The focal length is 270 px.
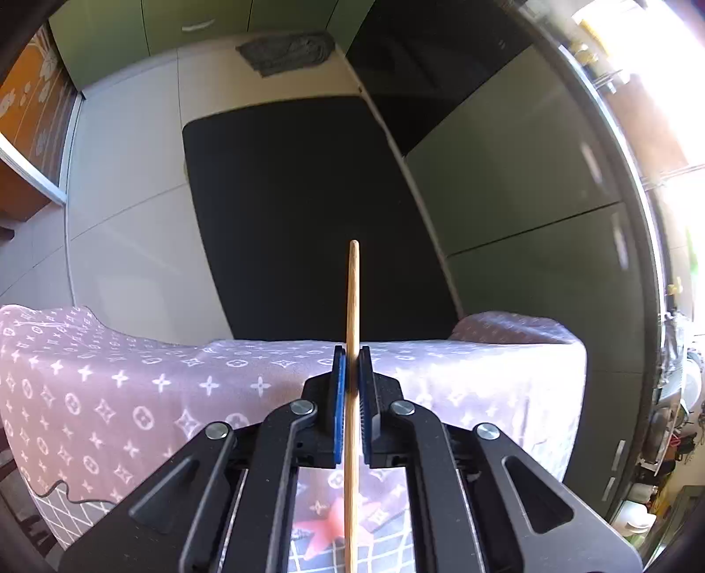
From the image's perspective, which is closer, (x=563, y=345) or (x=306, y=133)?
(x=563, y=345)

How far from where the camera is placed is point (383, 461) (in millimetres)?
67

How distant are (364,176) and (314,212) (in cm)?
23.8

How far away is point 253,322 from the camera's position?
0.766 metres

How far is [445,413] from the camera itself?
150 millimetres

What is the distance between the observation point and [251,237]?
2.578ft

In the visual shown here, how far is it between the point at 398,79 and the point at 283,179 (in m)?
0.550

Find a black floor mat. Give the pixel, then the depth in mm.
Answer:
(286,211), 823 mm

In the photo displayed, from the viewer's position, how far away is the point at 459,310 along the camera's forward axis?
3.101ft

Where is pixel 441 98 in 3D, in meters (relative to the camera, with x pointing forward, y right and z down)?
(0.627, 0.272, -0.564)

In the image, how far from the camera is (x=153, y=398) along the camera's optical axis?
0.324 ft

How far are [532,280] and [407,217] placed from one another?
50.4 centimetres

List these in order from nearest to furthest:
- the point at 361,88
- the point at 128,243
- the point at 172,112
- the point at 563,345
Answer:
the point at 563,345 < the point at 128,243 < the point at 172,112 < the point at 361,88

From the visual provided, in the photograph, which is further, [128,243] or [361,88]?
[361,88]

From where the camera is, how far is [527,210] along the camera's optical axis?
1.792 feet

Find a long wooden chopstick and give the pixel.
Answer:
(352, 300)

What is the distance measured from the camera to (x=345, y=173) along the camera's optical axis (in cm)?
89.9

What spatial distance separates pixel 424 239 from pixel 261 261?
0.573 m

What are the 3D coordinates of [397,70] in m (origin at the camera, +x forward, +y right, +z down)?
(0.716, 0.166, -0.767)
